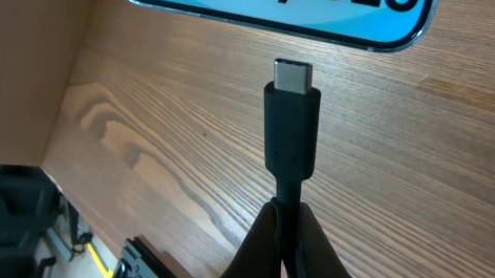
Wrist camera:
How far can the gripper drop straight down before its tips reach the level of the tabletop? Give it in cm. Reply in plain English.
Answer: I'd estimate 26.2 centimeters.
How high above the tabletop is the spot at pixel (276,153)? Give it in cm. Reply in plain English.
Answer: Its height is 27.1 centimeters.
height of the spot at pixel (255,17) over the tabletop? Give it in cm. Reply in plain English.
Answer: It's 29.5 centimeters up.
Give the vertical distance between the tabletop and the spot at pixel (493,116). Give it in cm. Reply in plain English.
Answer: It's 0.0 centimeters up.
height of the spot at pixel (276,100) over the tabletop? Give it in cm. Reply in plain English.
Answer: It's 27.6 centimeters up.
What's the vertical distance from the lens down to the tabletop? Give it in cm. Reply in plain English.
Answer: It's 34.5 centimeters up.
